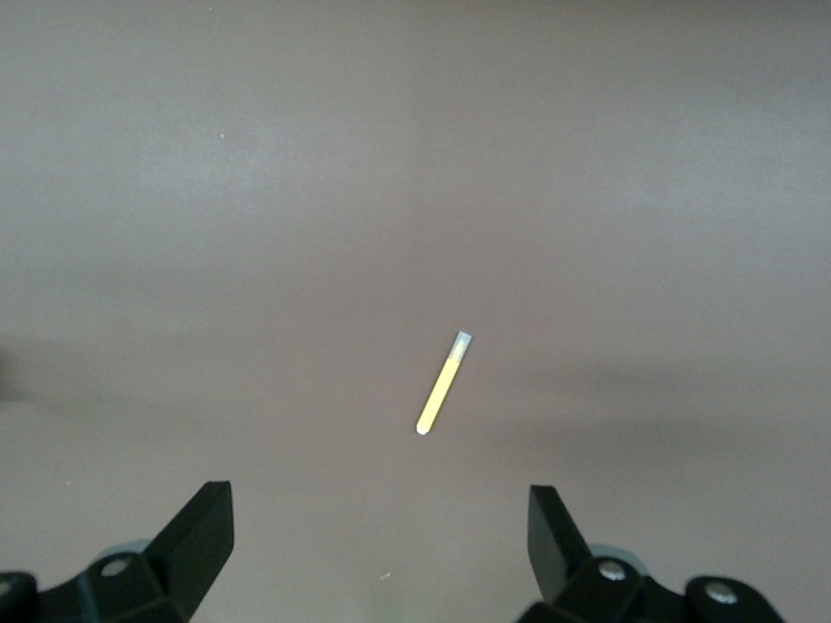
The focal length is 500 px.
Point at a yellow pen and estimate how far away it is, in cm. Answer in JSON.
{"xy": [443, 383], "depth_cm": 59.7}
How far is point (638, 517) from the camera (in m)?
0.622
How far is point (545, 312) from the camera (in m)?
0.586
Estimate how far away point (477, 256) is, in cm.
57.7
